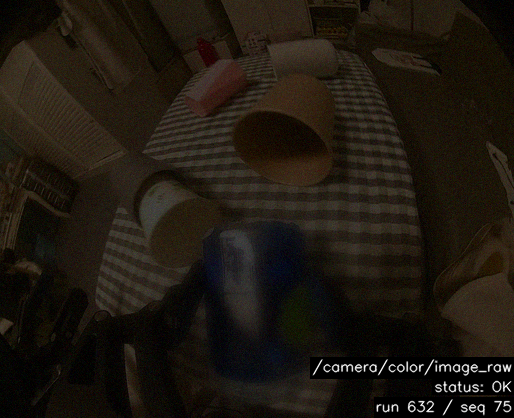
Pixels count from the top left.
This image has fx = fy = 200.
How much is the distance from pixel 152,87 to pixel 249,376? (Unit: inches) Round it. My estimate is 68 inches.
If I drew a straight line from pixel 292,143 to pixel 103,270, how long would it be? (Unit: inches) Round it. Somewhere around 12 inches.
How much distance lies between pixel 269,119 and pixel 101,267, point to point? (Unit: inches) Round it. I'd say 12 inches.
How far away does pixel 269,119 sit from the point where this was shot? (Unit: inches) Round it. Looks like 8 inches.
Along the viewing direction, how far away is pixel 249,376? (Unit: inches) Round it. About 3 inches from the camera.
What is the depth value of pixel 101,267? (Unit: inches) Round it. That's 9 inches.
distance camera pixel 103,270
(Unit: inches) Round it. Approximately 9 inches.
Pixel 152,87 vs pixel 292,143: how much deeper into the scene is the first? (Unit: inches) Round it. Pixel 152,87 sits 37 inches further back.
